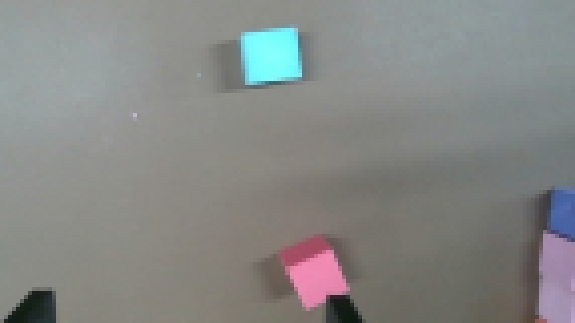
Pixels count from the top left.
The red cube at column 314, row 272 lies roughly 43.3 centimeters from the fingertips.
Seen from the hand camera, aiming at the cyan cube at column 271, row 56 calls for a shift up.
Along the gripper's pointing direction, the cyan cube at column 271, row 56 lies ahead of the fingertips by 38.3 centimeters.
